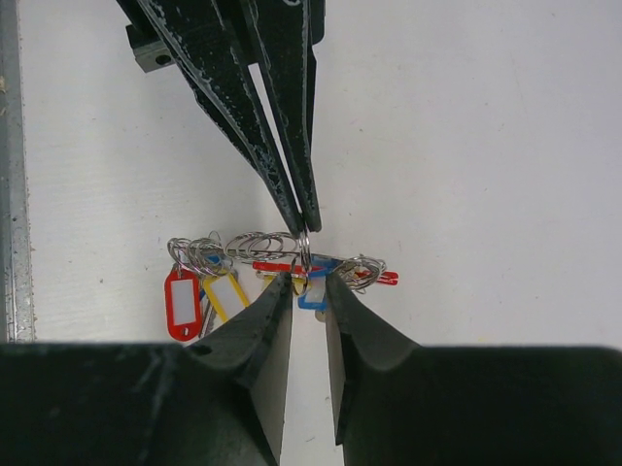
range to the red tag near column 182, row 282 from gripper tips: 5.7 in.
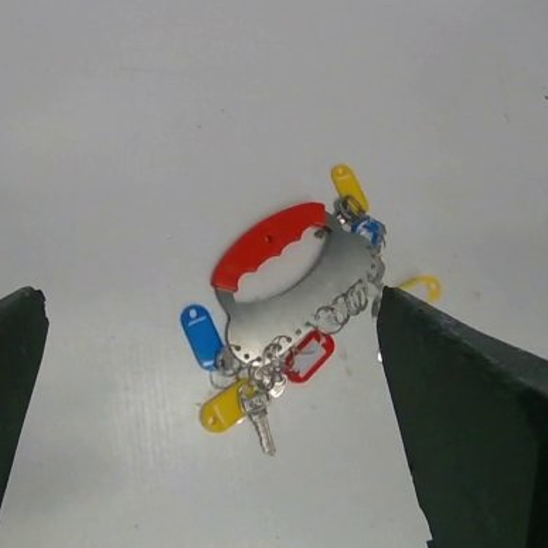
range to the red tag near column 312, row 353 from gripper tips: 11.5 in.
